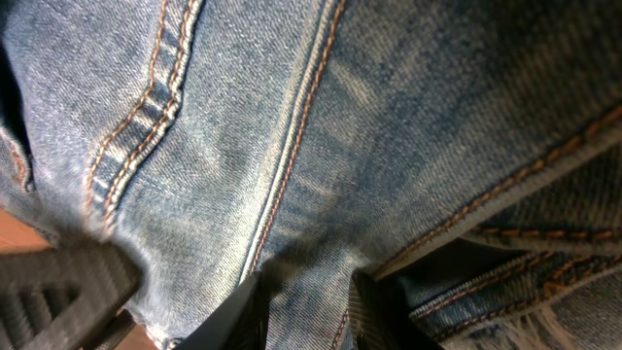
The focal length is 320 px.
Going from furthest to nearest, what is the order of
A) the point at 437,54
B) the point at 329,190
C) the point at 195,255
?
the point at 195,255 → the point at 329,190 → the point at 437,54

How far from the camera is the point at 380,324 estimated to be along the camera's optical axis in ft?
0.212

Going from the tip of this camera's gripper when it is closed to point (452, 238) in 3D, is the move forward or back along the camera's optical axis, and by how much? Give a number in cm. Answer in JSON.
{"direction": "back", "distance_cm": 1.8}

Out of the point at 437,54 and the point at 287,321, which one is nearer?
the point at 437,54

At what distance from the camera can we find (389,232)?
8.5cm

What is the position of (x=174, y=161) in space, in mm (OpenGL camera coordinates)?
(-42, 4, -99)

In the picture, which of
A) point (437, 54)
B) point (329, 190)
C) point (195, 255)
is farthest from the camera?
point (195, 255)

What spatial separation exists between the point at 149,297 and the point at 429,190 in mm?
110

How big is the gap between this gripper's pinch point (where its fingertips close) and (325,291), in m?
0.007

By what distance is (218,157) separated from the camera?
0.304ft

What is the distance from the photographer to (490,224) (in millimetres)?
74

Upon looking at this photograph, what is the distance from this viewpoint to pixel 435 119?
70 mm

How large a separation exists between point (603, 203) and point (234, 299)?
0.082m

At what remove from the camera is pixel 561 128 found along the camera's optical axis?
61mm

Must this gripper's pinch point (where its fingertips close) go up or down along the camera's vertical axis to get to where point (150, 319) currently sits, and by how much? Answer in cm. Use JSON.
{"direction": "down", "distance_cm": 2.4}

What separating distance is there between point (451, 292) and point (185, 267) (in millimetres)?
86

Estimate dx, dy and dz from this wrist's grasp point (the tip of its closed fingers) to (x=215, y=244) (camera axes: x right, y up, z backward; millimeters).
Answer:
(-31, 11, -10)

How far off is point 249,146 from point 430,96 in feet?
0.160

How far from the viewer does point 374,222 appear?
0.088 meters

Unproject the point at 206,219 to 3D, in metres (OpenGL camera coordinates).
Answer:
(-0.033, -0.015, -0.103)

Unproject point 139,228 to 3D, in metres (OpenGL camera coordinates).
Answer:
(-0.061, -0.020, -0.114)

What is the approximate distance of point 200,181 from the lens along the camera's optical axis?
0.322 ft

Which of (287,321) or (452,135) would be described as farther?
(287,321)

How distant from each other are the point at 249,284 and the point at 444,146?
0.198 ft

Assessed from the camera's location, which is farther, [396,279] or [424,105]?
[396,279]

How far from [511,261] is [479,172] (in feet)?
0.082

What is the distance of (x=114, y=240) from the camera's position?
11.9 centimetres
